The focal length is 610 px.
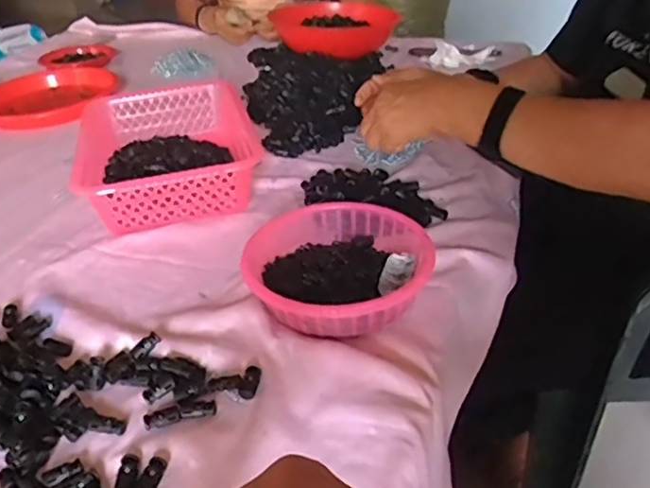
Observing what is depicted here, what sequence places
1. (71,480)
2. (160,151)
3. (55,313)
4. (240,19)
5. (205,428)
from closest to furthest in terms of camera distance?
(71,480), (205,428), (55,313), (160,151), (240,19)

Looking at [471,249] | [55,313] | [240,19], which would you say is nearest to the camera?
[55,313]

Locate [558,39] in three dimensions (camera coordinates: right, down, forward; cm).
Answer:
(31.4, -27.6, 84.1)

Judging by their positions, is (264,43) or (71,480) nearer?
(71,480)

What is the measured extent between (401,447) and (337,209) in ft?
0.849

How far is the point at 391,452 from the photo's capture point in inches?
16.77

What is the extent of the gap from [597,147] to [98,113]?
0.607 meters

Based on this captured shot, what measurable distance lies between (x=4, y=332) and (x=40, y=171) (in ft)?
1.092

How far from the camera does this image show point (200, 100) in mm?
854

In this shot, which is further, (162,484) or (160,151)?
(160,151)

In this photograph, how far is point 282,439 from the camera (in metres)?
0.434

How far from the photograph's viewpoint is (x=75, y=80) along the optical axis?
41.31 inches

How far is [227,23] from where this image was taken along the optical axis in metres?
1.221

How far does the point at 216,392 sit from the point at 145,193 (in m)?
0.265

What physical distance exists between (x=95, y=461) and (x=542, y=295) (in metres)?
0.480

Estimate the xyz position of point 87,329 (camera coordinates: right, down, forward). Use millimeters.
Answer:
(-214, 77, 533)

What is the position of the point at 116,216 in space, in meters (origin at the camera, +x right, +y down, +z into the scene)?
(-0.228, -0.031, 0.651)

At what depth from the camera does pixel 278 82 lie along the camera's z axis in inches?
36.85

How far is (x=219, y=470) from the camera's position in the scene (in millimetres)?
416

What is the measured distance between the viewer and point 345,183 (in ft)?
2.343

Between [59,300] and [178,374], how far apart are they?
17.7 centimetres

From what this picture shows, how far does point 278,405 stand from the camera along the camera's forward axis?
1.502 feet
